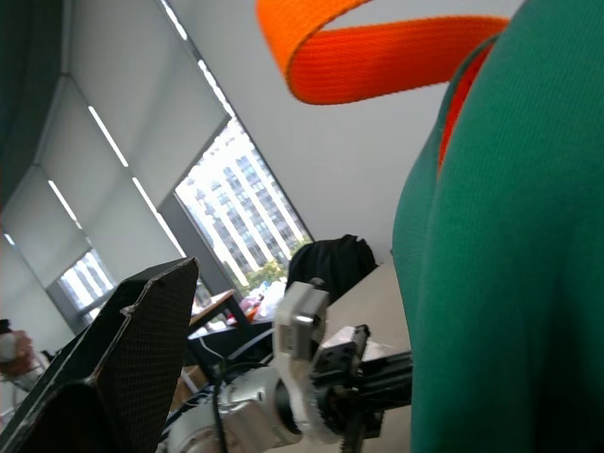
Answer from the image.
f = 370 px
- What's the camera's distance to point column 104, row 360?
- Approximately 2.3 inches.
- From the camera's point of view, which is nearer: point column 269, row 413 or point column 162, row 399?
- Point column 162, row 399.
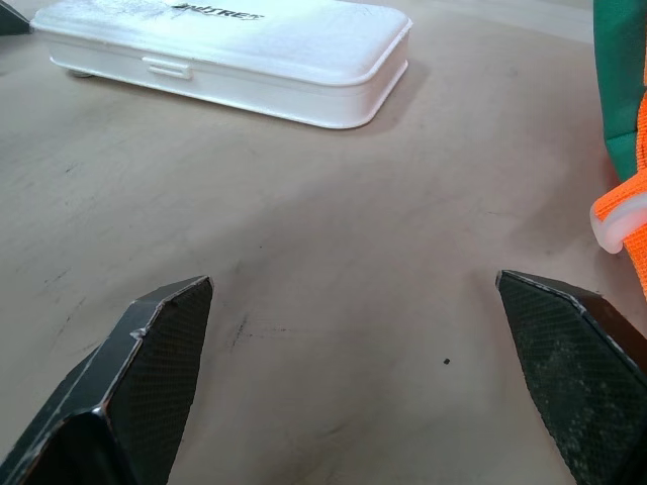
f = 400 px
- What's the camera's distance to point column 139, row 112?
- Approximately 7.7 inches.
- From the camera's point of view, which is nearer: point column 106, row 108 or point column 131, row 372?
- Point column 131, row 372.
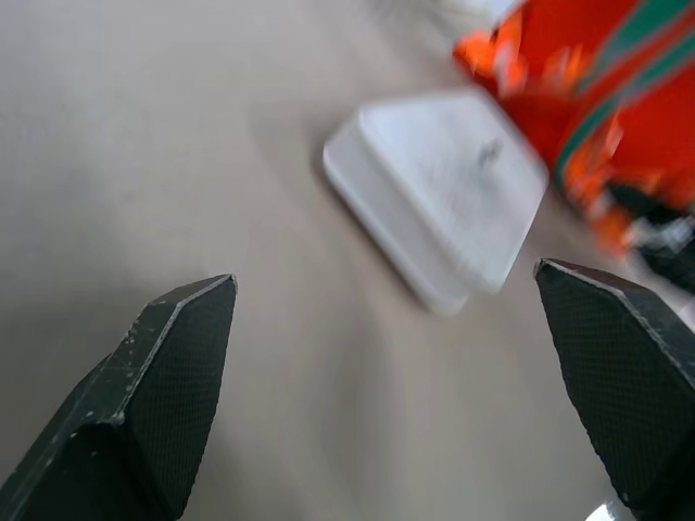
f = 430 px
- What's the camera's distance to point column 643, row 335?
- Approximately 2.5 inches.
- From the camera's point of view, which is nearer: point column 215, row 332 or point column 406, row 165?
- Point column 215, row 332.
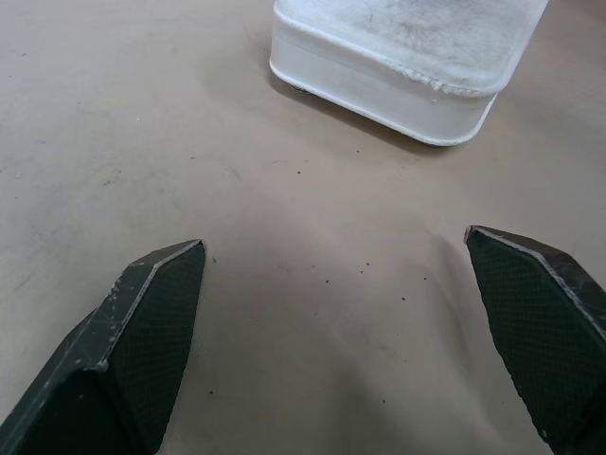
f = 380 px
- What's the camera's distance to point column 324, row 70?
- Approximately 5.2 inches.
- From the camera's point of view, which is nearer: point column 555, row 326 or point column 116, row 262?
- Point column 555, row 326.
